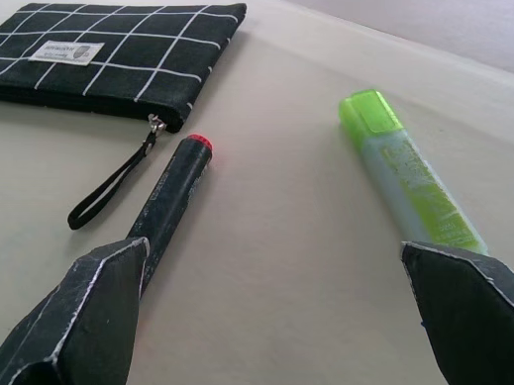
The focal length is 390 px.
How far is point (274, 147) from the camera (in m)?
0.20
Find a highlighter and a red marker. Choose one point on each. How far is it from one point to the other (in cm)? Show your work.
Highlighter: pixel (409, 173), depth ≈ 16.3 cm
Red marker: pixel (171, 198), depth ≈ 17.4 cm
Offset across the image ≈ 10.2 cm
Depth offset = 17.4 − 16.3 = 1.1 cm
Straight-line distance = √(offset across the image² + depth offset²) = √(10.2² + 1.1²) = 10.3 cm
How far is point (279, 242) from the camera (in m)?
0.17
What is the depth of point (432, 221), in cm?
15.0
